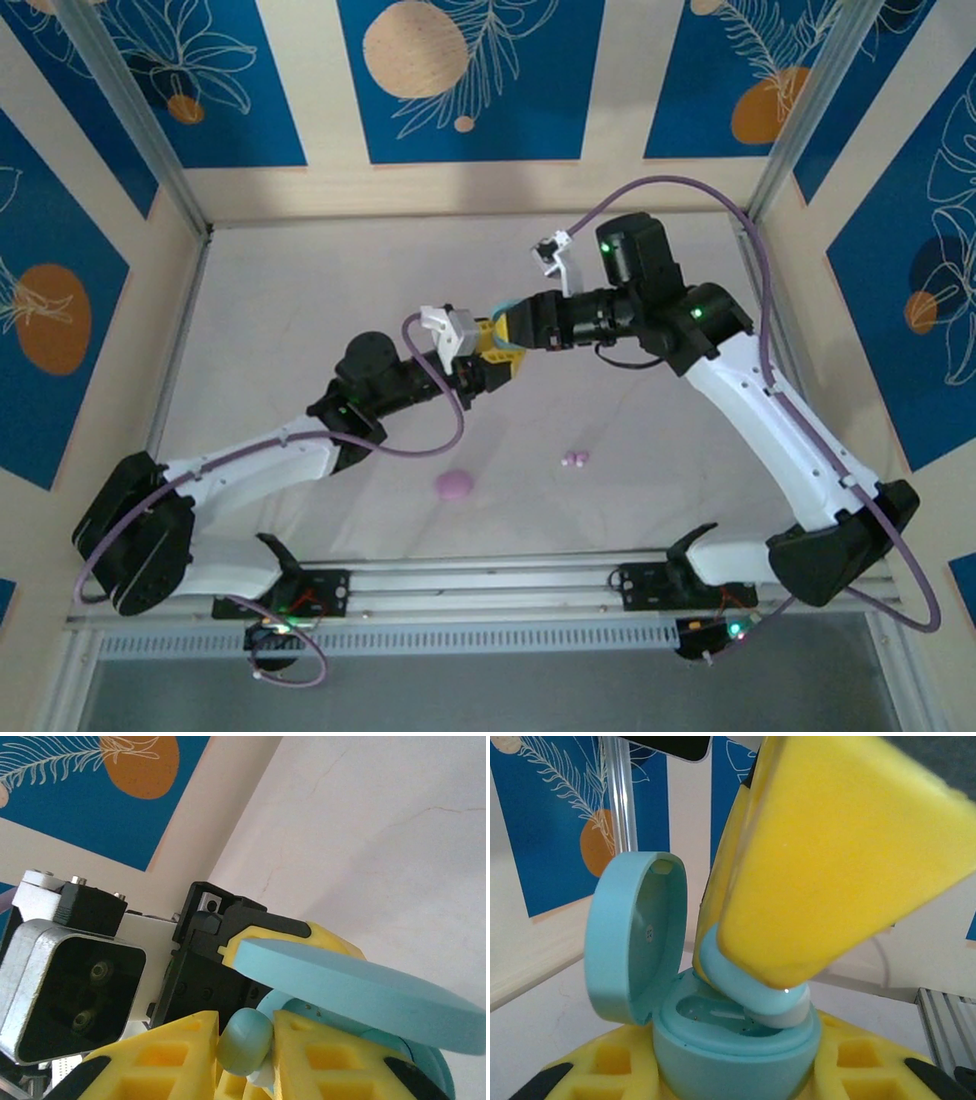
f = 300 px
> hey which is further back, point (259,827) or point (262,1059)
Point (259,827).
> Tell me the distance between the camera and the teal earbud at (247,1032).
8.2cm.
> Is point (176,835) farther from the camera than point (318,1034), or is it the other way around?
Point (176,835).
> Along the viewing direction, how far away is point (101,986)?
10.6cm.
> What's farther from the viewpoint: point (182,1010) or point (108,890)?
Point (108,890).
> Estimate, in the real 3D scene, the distance from point (182,1010) to the teal earbud at (247,1032).
6.9cm.
